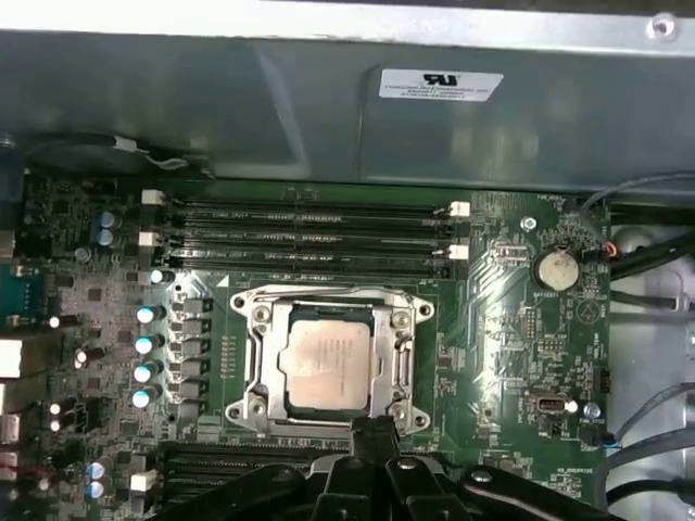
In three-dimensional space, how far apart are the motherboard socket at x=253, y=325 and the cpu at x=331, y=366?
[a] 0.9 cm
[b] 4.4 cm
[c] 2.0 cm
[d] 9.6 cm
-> [b]
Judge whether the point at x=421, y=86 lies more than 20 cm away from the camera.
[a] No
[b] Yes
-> [a]
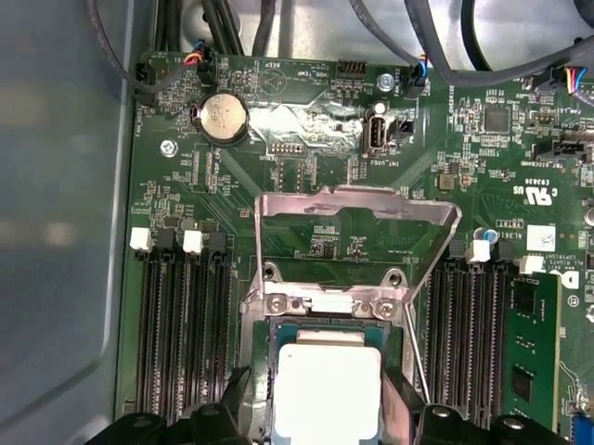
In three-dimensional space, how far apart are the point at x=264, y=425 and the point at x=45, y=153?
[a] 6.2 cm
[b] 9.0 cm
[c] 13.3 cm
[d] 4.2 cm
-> [c]
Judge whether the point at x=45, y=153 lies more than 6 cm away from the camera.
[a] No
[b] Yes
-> [b]
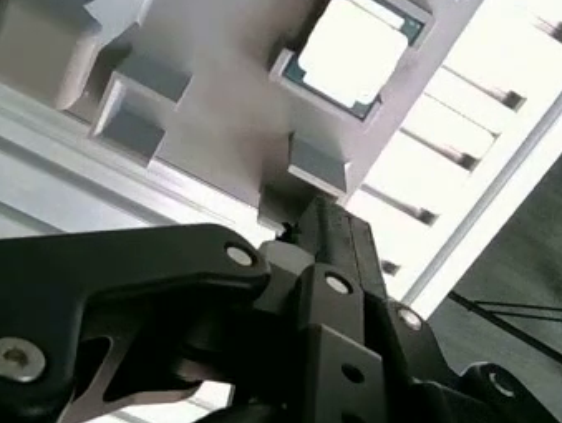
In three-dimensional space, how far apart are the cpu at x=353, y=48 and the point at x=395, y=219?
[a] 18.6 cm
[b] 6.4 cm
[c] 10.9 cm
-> [c]
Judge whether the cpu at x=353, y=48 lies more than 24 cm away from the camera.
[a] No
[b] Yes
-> [b]
